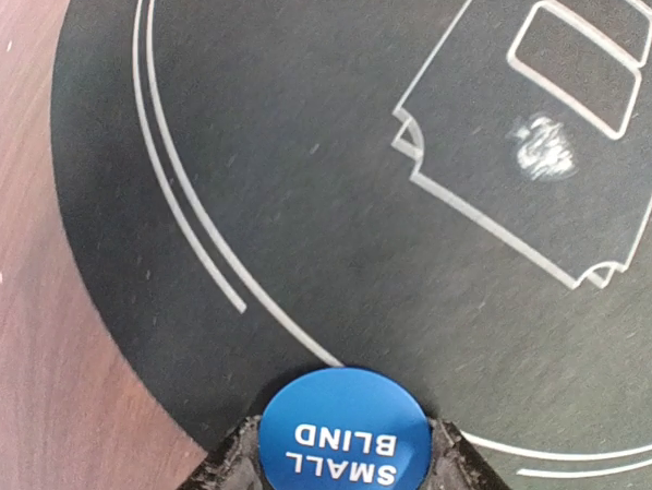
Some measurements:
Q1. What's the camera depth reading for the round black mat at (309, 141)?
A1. The camera is 4.0 inches from the round black mat at (309, 141).

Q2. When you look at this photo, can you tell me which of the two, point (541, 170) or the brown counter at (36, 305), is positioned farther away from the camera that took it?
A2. The brown counter at (36, 305), it's more distant.

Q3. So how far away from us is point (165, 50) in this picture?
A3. Roughly 4.3 inches from the viewpoint.

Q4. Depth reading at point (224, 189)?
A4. Somewhere near 4.1 inches.

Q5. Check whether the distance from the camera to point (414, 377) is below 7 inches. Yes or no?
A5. yes

